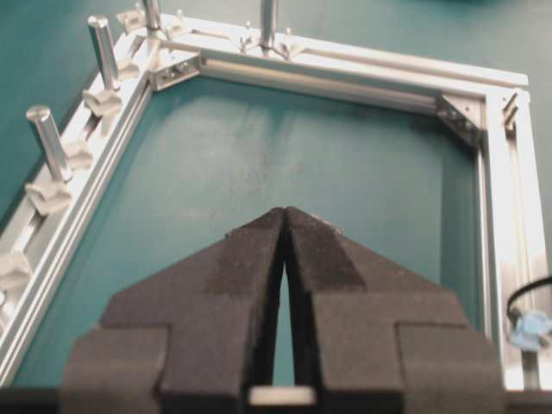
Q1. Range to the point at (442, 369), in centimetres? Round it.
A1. 7 centimetres.

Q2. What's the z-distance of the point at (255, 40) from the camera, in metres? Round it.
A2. 0.41 metres.

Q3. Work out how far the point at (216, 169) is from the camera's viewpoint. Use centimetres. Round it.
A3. 37 centimetres.

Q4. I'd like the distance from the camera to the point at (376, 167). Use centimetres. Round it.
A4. 38 centimetres.

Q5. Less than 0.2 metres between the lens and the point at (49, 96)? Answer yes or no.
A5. No.

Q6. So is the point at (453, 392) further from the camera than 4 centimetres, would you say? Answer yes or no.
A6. Yes.

